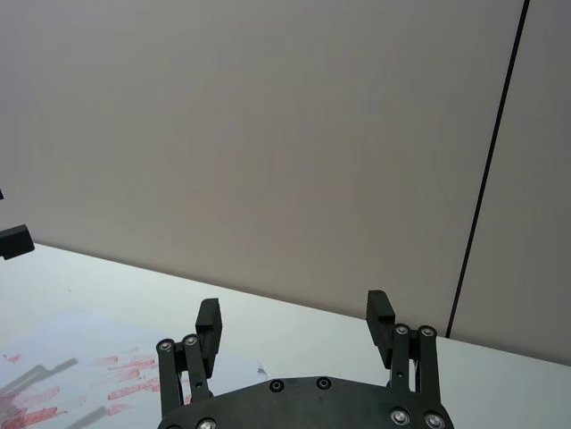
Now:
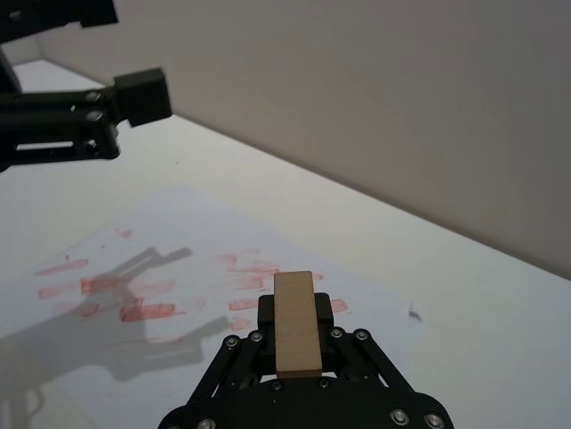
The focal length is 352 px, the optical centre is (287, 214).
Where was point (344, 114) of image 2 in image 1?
[204, 232]
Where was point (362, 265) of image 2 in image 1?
[224, 343]
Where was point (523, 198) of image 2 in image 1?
[334, 270]
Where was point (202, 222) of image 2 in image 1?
[89, 334]
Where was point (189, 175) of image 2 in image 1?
[79, 299]
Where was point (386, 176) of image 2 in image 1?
[244, 272]
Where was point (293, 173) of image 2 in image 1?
[172, 283]
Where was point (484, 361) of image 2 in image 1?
hidden
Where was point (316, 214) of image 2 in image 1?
[189, 311]
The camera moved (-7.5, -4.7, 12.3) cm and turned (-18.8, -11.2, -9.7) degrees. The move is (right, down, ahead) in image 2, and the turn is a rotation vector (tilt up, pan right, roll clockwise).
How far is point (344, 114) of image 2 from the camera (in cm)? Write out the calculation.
Same point in image 1: (204, 232)
Lens distortion: small
Without the rotation = (204, 232) rotated by (18.8, 11.2, 9.7) degrees = (281, 106)
Parallax in x = 281 - 344 = -63 px
Pixels from centre = 281 - 287 = -6 px
Depth = (focal length × move right - pixels from centre × move ahead) / parallax = (352 × (-7.5) - (-6) × 12.3) / (-63) = (-2640 - (-73.8)) / (-63) = -2566.2 / (-63) = 40.7 cm
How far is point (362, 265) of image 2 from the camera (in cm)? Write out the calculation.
Same point in image 1: (224, 343)
Lens distortion: small
Without the rotation = (224, 343) rotated by (18.8, 11.2, 9.7) degrees = (286, 215)
Parallax in x = 286 - 362 = -76 px
Pixels from centre = 286 - 287 = -1 px
Depth = (focal length × move right - pixels from centre × move ahead) / parallax = (352 × (-7.5) - (-1) × 12.3) / (-76) = (-2640 - (-12.3)) / (-76) = -2627.7 / (-76) = 34.6 cm
